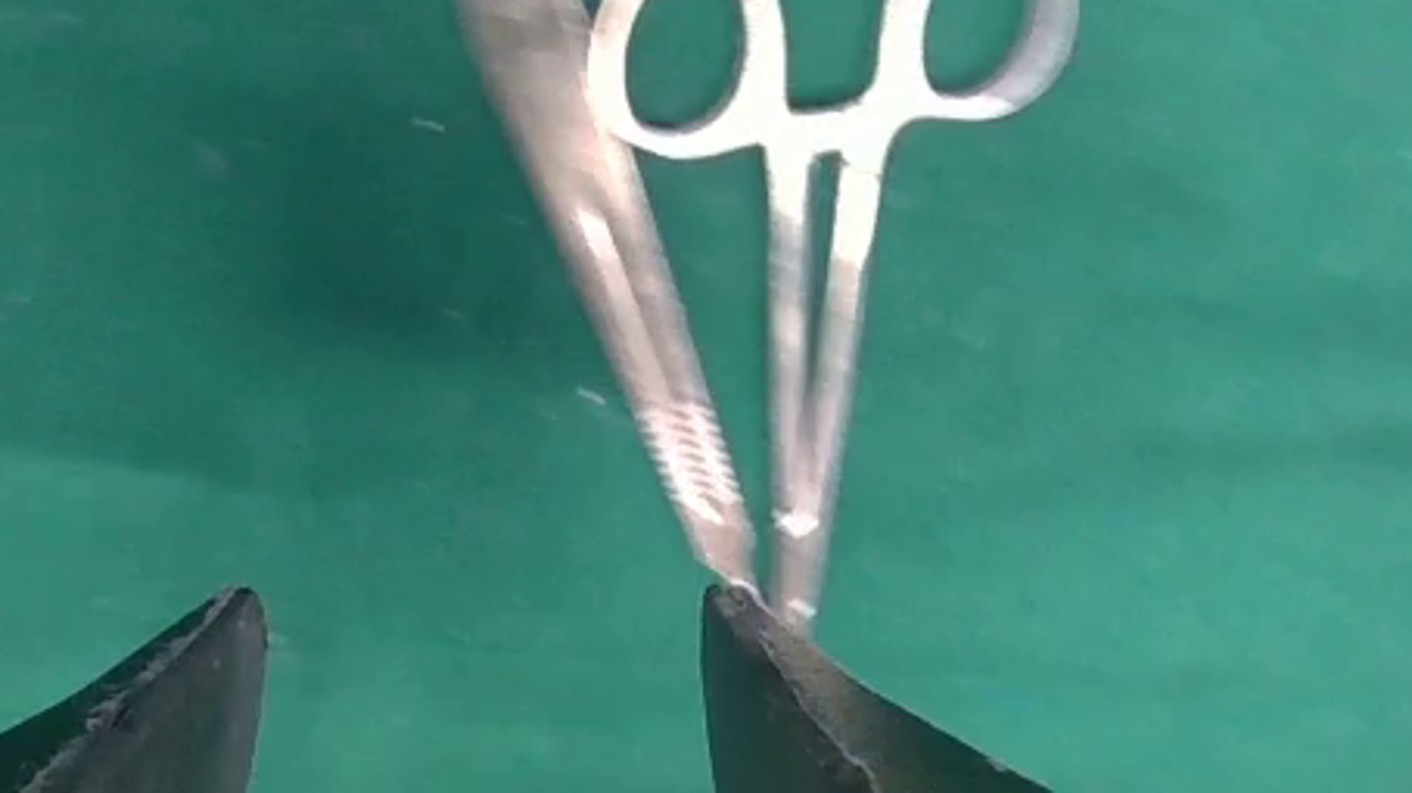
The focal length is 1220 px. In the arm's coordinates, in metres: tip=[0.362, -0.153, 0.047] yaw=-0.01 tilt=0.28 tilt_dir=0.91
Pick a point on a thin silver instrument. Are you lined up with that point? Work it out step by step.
Thin silver instrument: pixel (520, 7)
Spot straight below the gripper: (455, 456)
Gap right in the picture ≈ 0.008 m
Gap up in the picture ≈ 0.063 m
Picture right, in the arm's axes = (cos(yaw), sin(yaw)) = (cos(-0.01), sin(-0.01)) = (1.000, -0.010)
Picture up, in the arm's axes = (-sin(yaw), cos(yaw)) = (0.010, 1.000)
Move = gap right × picture right + gap up × picture up = 0.008 × (1.000, -0.010) + 0.063 × (0.010, 1.000) = (0.009, 0.063) m
New position = tip + move = (0.362, -0.153) + (0.009, 0.063) = (0.371, -0.090) m
Distance to move = √(0.009² + 0.063²) = 0.064 m
Lined up (within 0.02 m)? 0.064 ≥ 0.02, so no
